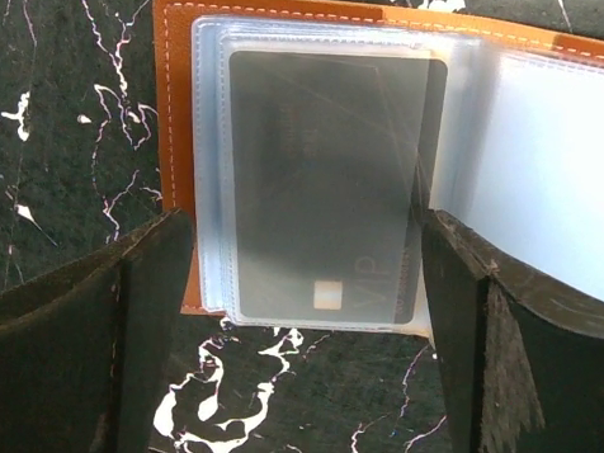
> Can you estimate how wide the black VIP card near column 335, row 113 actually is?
Something like 5.3 centimetres.
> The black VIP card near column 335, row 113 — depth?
Maybe 14.3 centimetres.
